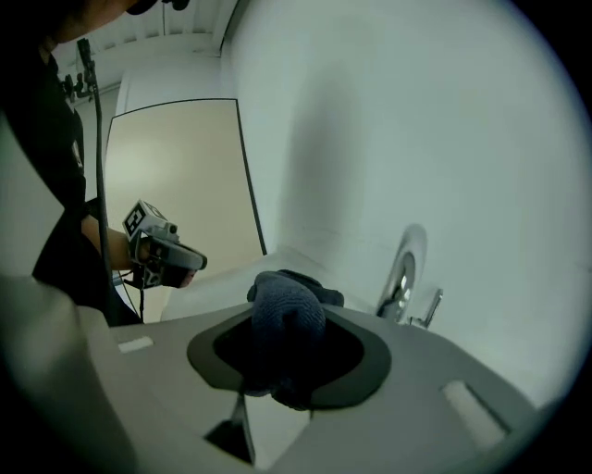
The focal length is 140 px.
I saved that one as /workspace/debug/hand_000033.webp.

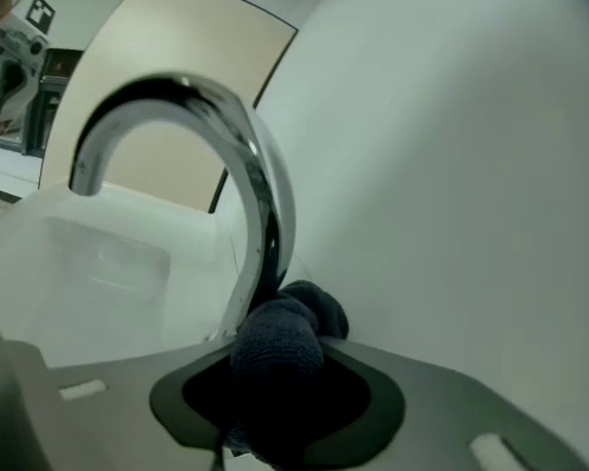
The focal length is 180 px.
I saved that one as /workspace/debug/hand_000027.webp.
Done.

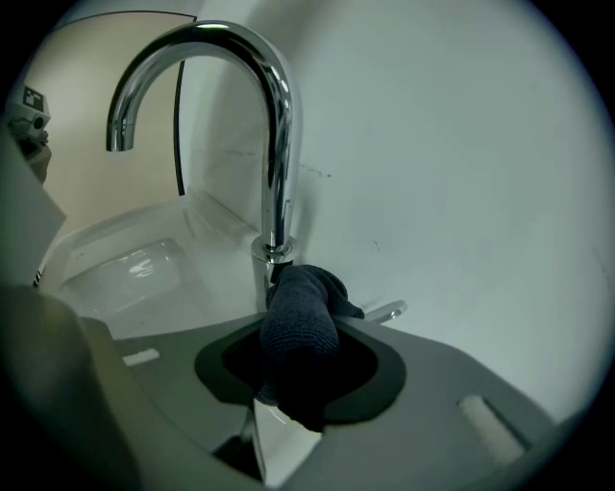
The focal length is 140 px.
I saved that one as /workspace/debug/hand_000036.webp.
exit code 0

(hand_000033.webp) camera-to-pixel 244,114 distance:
69.9 centimetres.
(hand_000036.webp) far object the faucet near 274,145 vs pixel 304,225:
Pixel 304,225.
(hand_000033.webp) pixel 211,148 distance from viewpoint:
71.3 centimetres.
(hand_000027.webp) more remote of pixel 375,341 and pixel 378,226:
Pixel 378,226.
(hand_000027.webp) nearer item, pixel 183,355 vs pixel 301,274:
Pixel 183,355.
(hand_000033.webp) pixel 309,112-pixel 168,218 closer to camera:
Pixel 309,112.
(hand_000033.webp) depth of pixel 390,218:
22.7 centimetres.
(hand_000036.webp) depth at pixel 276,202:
9.6 centimetres.
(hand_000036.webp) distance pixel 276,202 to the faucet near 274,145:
3.6 centimetres.
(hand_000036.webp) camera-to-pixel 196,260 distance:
24.2 centimetres.
